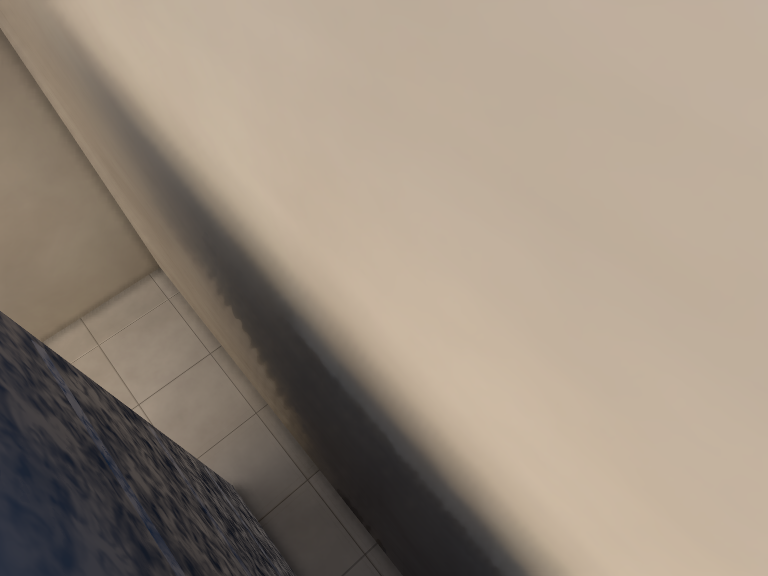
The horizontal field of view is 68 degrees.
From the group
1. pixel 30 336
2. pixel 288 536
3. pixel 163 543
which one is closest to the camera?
pixel 163 543

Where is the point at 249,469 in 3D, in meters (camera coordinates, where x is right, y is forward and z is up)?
(-0.455, 1.910, -0.613)

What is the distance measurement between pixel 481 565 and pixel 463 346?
1.256ft

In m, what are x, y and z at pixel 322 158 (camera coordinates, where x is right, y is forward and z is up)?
(-0.027, 0.246, 0.056)

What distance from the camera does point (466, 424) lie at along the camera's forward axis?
12.25 inches

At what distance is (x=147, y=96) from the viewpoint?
0.461m

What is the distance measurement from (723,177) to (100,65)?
0.594m

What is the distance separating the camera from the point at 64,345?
6.961 ft

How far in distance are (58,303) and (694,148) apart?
2305mm

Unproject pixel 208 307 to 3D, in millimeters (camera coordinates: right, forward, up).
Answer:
(-443, 1427, -49)

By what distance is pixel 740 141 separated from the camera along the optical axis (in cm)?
9.6

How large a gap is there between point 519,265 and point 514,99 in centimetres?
5.6

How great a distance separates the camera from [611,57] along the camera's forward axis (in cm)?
10.5

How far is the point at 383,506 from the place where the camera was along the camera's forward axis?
3.093 ft

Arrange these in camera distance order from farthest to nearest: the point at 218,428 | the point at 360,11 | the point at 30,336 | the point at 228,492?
the point at 218,428 > the point at 228,492 > the point at 30,336 > the point at 360,11

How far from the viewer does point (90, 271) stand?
2.046 metres

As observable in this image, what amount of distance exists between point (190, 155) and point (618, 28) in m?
0.423

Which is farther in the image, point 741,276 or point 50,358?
point 50,358

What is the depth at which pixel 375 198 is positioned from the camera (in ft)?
0.745

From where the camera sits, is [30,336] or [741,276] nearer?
[741,276]

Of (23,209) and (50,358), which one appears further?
(23,209)

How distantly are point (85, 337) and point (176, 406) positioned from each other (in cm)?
47.3

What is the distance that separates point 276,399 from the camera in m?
1.480
